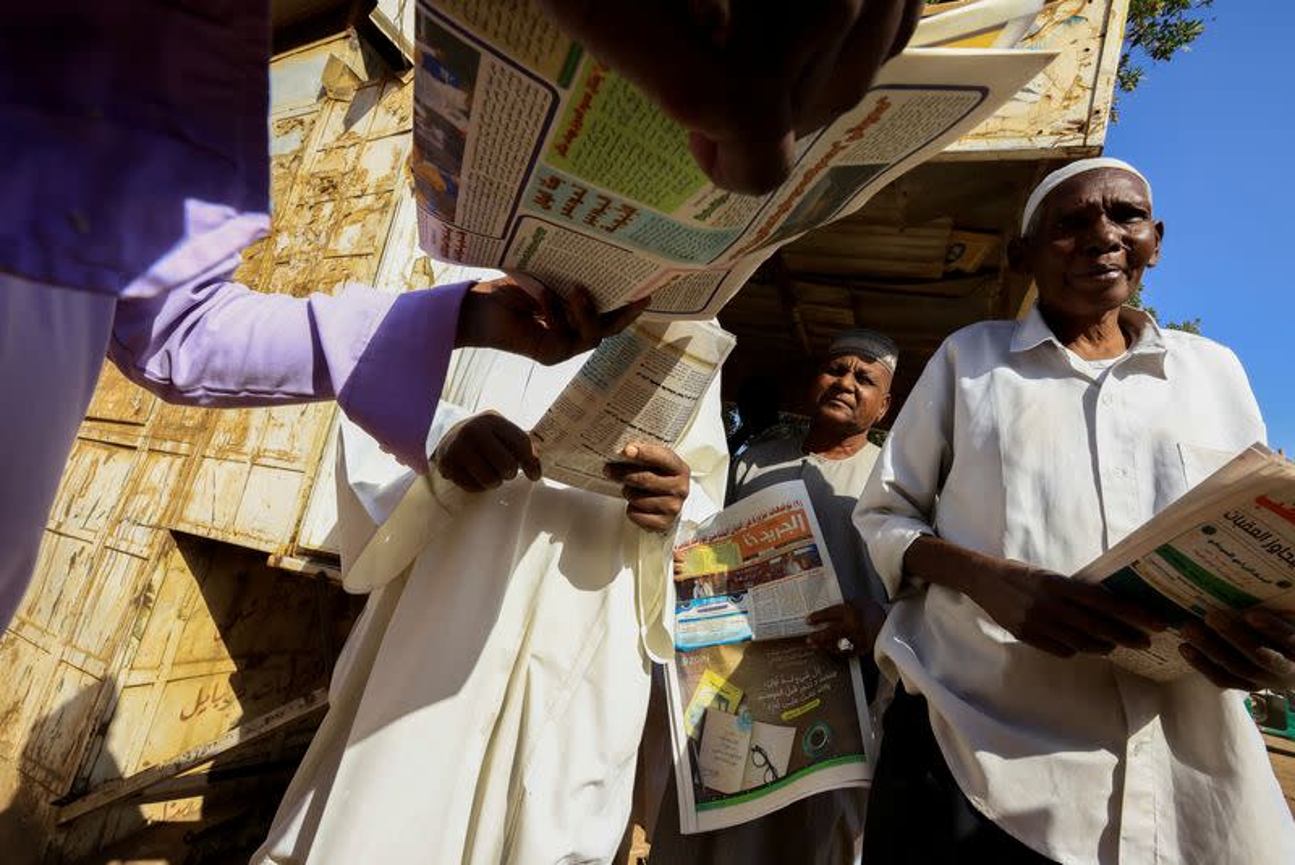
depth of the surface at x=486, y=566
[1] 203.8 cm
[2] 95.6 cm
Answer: 2
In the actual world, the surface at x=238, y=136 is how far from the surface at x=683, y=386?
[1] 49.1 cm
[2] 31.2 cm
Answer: 1
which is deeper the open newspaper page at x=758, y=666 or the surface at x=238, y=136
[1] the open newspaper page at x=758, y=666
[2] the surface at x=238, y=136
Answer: 1
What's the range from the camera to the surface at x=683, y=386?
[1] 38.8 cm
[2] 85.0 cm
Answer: 2
